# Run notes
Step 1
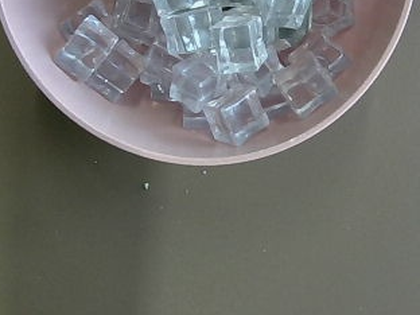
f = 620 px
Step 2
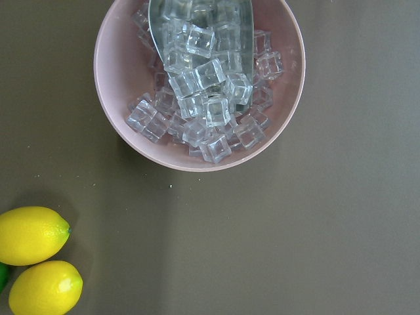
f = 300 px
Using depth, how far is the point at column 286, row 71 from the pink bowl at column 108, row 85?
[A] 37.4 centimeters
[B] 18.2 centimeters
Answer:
[B]
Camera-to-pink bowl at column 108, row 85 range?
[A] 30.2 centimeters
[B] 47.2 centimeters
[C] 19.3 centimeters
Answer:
[A]
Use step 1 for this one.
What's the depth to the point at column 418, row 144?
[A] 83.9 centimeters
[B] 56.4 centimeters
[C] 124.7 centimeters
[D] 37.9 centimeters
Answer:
[D]
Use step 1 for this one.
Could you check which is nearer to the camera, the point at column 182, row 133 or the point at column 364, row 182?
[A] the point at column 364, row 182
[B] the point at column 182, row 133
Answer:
[B]
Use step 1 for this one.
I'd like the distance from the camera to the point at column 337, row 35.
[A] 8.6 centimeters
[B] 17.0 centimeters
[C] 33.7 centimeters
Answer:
[C]
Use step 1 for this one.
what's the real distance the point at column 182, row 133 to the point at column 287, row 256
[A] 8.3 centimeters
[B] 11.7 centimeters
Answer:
[B]
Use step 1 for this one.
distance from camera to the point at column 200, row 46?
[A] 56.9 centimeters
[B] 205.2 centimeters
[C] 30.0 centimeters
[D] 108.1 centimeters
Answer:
[C]
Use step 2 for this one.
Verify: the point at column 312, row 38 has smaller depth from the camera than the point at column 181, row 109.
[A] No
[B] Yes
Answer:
[A]
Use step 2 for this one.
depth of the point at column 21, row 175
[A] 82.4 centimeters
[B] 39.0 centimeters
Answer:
[B]
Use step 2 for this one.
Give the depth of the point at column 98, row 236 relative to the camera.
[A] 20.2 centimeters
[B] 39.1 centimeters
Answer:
[B]
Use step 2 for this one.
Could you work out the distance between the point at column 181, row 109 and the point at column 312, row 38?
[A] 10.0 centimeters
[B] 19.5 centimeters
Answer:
[B]
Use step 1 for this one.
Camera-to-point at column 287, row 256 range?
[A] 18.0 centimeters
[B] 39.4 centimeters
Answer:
[B]
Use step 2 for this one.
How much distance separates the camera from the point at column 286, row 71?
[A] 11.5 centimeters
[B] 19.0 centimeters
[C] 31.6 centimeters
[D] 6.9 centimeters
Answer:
[C]
